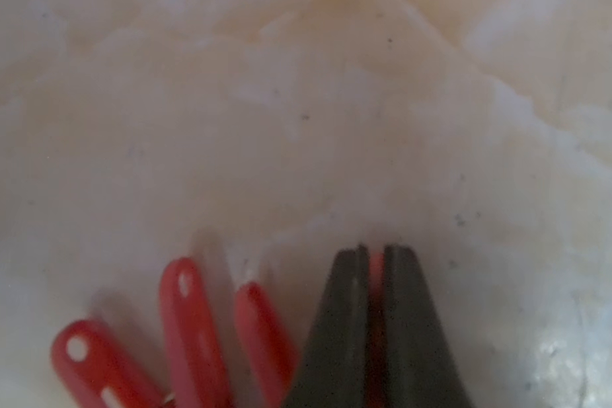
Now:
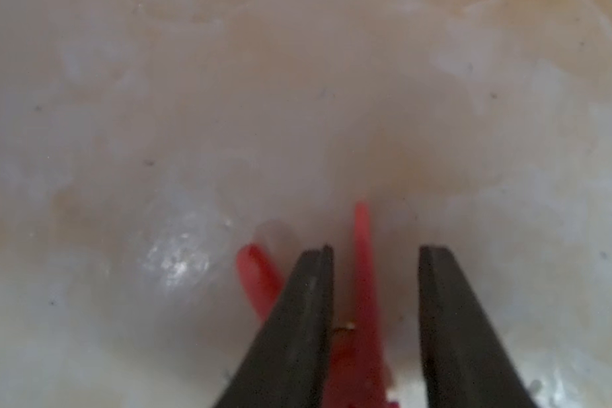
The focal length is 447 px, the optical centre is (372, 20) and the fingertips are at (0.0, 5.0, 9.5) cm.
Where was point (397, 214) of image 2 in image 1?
[225, 262]
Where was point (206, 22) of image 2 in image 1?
[4, 104]
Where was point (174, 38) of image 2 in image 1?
out of view
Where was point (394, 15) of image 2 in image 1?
[188, 55]
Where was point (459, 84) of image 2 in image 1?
[268, 112]
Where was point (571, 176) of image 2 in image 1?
[402, 185]
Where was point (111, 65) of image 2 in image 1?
out of view
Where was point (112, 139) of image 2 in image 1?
out of view
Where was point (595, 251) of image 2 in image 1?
[442, 261]
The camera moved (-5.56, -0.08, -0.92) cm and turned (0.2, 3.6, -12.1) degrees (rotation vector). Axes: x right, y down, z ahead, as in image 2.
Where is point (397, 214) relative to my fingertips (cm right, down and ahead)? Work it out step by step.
Same point in image 1: (225, 262)
Lens distortion: small
Corrected for the turn = (225, 262) rotated by (-0.2, -3.6, 12.1) degrees = (144, 230)
Disparity in x = 144 - 397 = -253 px
Pixels from centre = 144 - 372 = -228 px
Depth = (focal length × move right - pixels from centre × move ahead) / disparity = (447 × (-5.56) - (-228) × (-0.92)) / (-253) = (-2485.32 - 209.76) / (-253) = -2695.08 / (-253) = 10.7 cm
Right of the camera ≈ 0.6 cm
Down from the camera ≈ 4.4 cm
Offset = (right, down, depth) - fingertips = (0.6, 4.4, 10.7) - (0.0, 5.0, 9.5) = (0.6, -0.6, 1.2) cm
Is that point where the fingertips would close? maybe
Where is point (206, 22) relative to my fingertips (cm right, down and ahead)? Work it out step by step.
Same point in image 1: (4, 104)
Lens distortion: small
Corrected for the turn = (4, 104) rotated by (-0.2, -3.6, 12.1) degrees = (-56, 24)
Disparity in x = -56 - 206 = -262 px
Pixels from centre = -56 - 372 = -428 px
Depth = (focal length × move right - pixels from centre × move ahead) / disparity = (447 × (-5.56) - (-428) × (-0.92)) / (-262) = (-2485.32 - 393.76) / (-262) = -2879.08 / (-262) = 11.0 cm
Right of the camera = (x - centre x) × depth / focal length = (206 - 372) × 11.0 / 447 = -4.1 cm
Down from the camera = (y - centre y) × depth / focal length = (22 - 20) × 11.0 / 447 = 0.0 cm
Offset = (right, down, depth) - fingertips = (-4.1, 0.0, 11.0) - (0.0, 5.0, 9.5) = (-4.1, -5.0, 1.5) cm
Is that point where the fingertips would close? no
